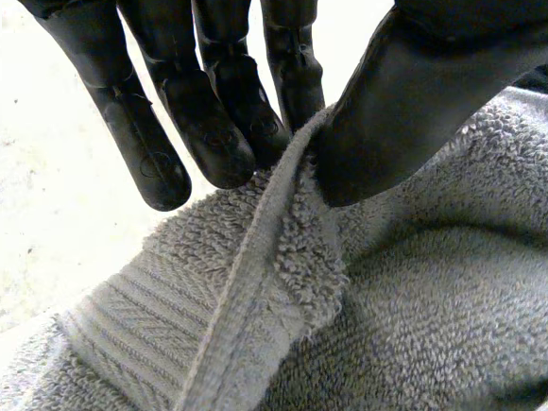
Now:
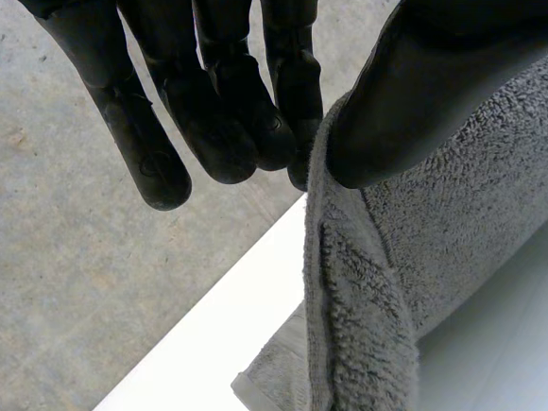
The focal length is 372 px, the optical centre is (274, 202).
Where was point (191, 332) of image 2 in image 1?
[16, 344]
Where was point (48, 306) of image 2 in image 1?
out of view
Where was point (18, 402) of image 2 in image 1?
out of view
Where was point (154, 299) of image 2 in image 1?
out of view
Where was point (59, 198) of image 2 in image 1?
out of view
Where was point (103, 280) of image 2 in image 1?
out of view
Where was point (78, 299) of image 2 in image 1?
out of view
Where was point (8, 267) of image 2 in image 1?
out of view
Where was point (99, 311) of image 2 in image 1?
out of view
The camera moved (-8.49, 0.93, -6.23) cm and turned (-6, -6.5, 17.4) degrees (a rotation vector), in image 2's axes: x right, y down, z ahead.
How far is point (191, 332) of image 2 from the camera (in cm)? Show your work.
In image 1: (16, 344)
Lens distortion: small
With the camera's turn undone = (16, 344) rotated by (6, 6.5, -17.4) degrees = (124, 351)
Disparity in x = 124 - 191 = -67 px
Pixels from centre = 124 - 274 = -150 px
Depth = (focal length * move right - pixels from centre * move ahead) / disparity = (372 * (-8.49) - (-150) * (-6.23)) / (-67) = (-3158.28 - 934.5) / (-67) = -4092.78 / (-67) = 61.1 cm
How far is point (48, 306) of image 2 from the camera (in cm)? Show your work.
In image 1: out of view, so can't triangulate
Depth ~ 59.1 cm
